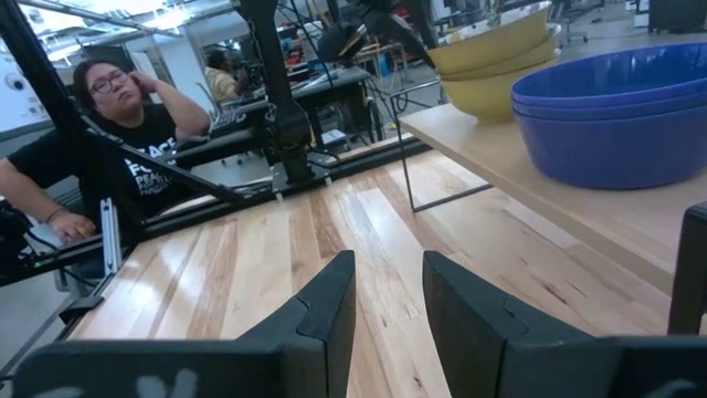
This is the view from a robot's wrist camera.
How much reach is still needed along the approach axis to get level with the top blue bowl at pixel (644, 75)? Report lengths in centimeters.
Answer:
16.3 centimeters
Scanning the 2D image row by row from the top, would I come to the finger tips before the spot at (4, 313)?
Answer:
Yes
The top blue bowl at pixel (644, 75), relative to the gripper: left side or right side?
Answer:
Right
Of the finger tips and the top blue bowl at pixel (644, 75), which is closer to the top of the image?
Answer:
The top blue bowl at pixel (644, 75)
